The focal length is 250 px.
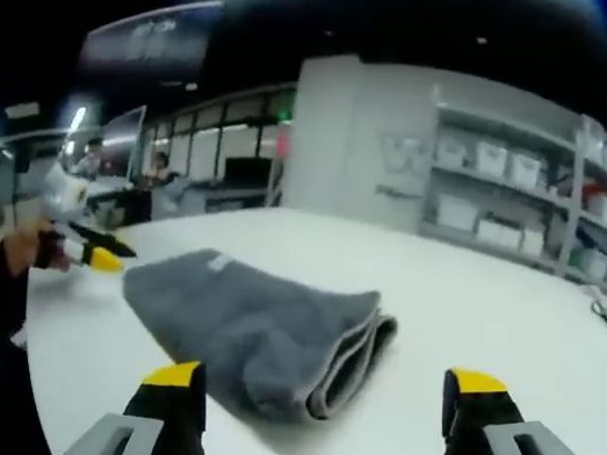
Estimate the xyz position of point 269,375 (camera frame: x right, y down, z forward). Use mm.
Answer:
(-24, 99, 144)

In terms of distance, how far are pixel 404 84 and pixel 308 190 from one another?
6.209 feet

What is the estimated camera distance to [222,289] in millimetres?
292

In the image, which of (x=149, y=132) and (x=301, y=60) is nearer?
(x=301, y=60)

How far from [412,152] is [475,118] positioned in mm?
946

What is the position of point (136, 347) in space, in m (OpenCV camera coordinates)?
(-0.173, 0.114, 0.186)

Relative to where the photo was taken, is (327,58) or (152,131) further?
(152,131)

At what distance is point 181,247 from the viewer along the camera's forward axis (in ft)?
1.671

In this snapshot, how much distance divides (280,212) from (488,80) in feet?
9.835

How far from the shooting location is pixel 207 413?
0.135m

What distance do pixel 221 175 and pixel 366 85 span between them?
324.8cm

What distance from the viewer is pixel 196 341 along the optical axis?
189 mm

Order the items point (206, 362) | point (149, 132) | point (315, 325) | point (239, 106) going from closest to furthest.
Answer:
1. point (206, 362)
2. point (315, 325)
3. point (239, 106)
4. point (149, 132)

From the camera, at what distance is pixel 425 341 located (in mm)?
257

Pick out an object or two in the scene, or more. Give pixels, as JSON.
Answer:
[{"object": "stacked layers", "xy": [349, 358]}]

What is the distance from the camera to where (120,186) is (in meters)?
0.574

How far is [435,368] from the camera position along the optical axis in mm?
206

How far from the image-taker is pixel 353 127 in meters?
2.906
